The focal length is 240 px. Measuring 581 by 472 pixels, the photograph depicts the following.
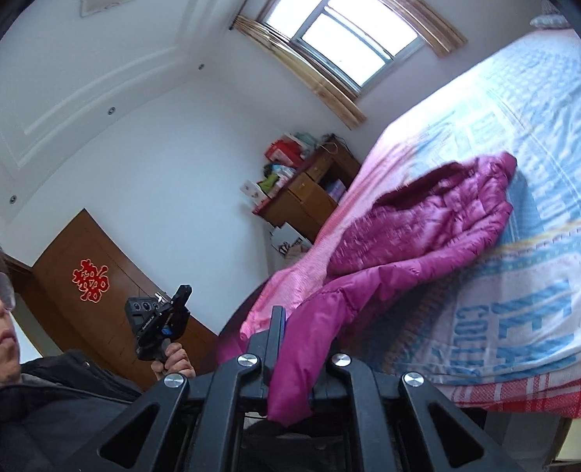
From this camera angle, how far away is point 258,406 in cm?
6.7

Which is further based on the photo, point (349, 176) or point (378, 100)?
point (349, 176)

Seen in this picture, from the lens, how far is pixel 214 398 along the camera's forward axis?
0.191 feet

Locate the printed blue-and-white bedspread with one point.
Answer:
[540, 254]

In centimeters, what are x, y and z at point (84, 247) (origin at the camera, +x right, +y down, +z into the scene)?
(-163.8, 5.5, 139.5)

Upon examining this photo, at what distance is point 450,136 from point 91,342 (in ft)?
7.74

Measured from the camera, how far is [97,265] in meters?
1.42

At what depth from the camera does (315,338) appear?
0.278 ft

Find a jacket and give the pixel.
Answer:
(423, 231)

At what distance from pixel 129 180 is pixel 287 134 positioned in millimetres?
1742

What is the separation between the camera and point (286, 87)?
2.37 metres

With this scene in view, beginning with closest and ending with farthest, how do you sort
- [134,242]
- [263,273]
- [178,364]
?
[178,364] < [134,242] < [263,273]

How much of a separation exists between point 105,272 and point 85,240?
338mm

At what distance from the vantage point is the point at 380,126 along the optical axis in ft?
7.08

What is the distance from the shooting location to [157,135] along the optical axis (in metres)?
2.10

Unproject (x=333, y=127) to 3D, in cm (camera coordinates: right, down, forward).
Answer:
(47.3, -120.8, 244.8)

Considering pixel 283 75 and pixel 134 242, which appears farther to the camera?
pixel 283 75

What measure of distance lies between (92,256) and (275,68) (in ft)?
8.56

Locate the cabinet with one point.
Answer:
(307, 192)

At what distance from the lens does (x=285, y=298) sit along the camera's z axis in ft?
2.21
